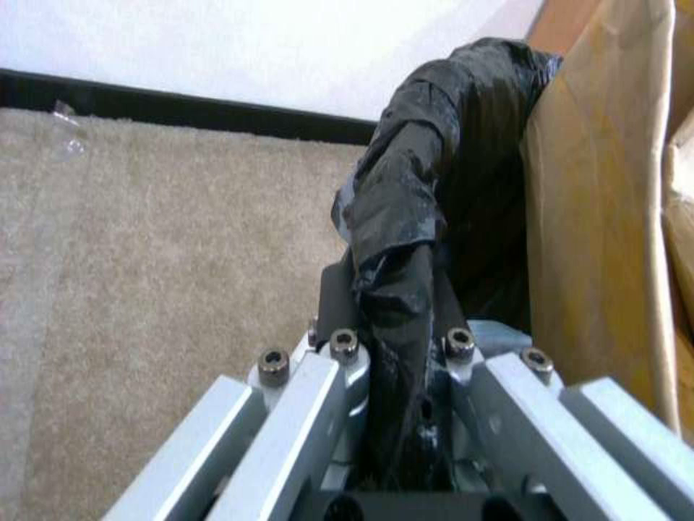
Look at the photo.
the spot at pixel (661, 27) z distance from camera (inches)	4.0
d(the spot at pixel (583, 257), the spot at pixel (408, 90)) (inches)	3.1
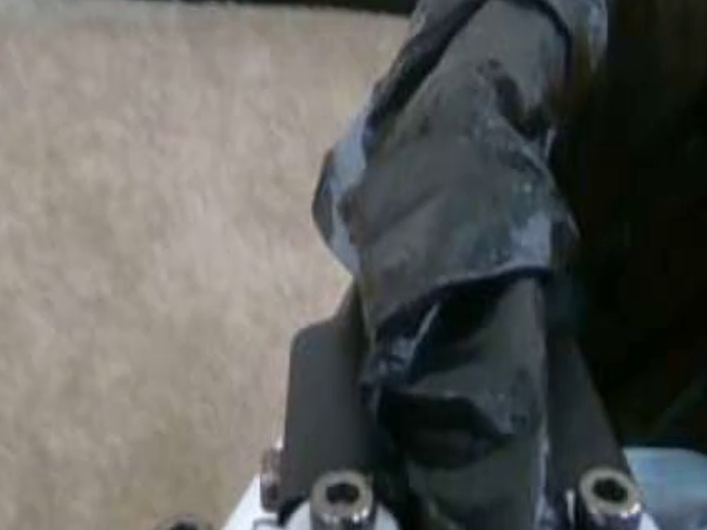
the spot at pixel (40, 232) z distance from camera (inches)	21.8
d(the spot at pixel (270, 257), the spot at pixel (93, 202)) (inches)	5.2
